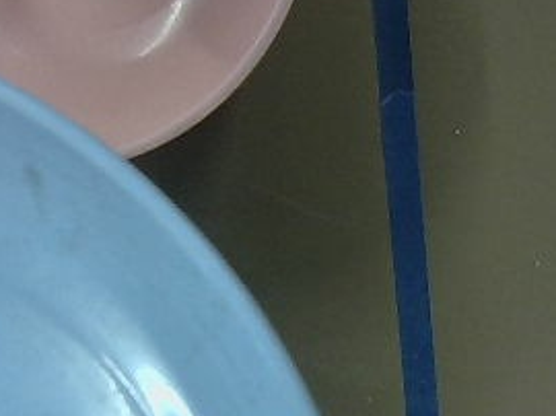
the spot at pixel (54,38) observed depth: 28 centimetres.
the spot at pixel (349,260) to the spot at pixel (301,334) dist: 3 centimetres.
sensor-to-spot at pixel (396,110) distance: 28 centimetres.
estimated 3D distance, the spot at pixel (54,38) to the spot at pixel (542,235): 15 centimetres.
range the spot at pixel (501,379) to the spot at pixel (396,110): 9 centimetres.
